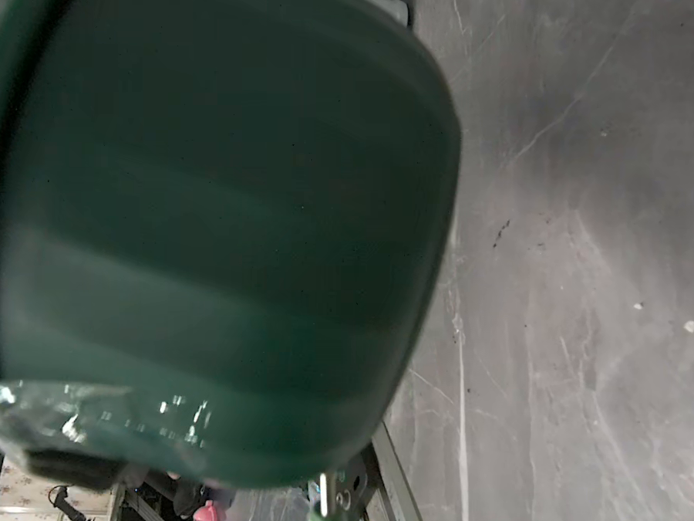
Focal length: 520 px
[request] From the camera, how far is the surface at (508,344)?
1. 17.8 inches
2. 6.3 inches
3. 10.6 inches
[reply] 3. 10.6 inches
[request] What's the distance from my viewpoint to the surface at (650,417)?
1. 7.7 inches
2. 44.8 inches
3. 13.8 inches
4. 24.9 inches
[reply] 1. 7.7 inches
[request] I'd like the distance from the camera to the surface at (500,364).
1. 10.7 inches
2. 5.8 inches
[reply] 1. 10.7 inches
[request] Please report the distance between the lens and the surface at (471,293).
1. 7.8 inches
2. 11.9 inches
3. 5.1 inches
[reply] 2. 11.9 inches
[request] Identify the one closer to the camera: the surface at (468,502) or the surface at (665,292).
1. the surface at (665,292)
2. the surface at (468,502)
[reply] 1. the surface at (665,292)
[request] The surface at (678,230) — depth?
1. 4.7 inches
2. 7.9 inches
[reply] 2. 7.9 inches
